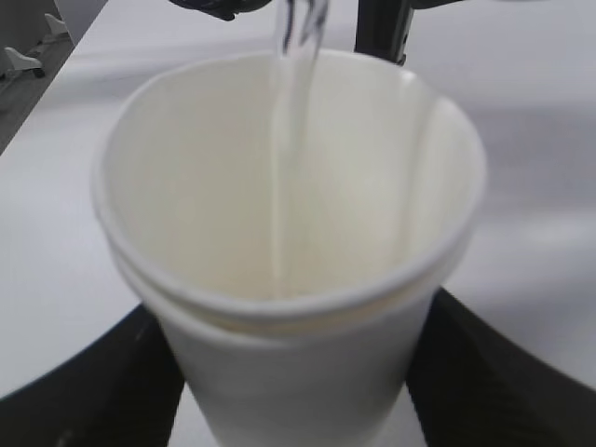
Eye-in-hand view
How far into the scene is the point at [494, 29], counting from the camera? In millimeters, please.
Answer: 427 millimeters
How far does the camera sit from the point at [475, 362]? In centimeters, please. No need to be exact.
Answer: 8 centimeters
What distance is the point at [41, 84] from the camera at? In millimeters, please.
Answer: 1927 millimeters
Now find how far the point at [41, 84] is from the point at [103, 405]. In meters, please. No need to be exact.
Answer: 2.20 meters
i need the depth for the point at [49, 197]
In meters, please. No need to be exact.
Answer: 0.30 meters
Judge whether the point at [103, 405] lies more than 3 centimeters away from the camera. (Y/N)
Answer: Y
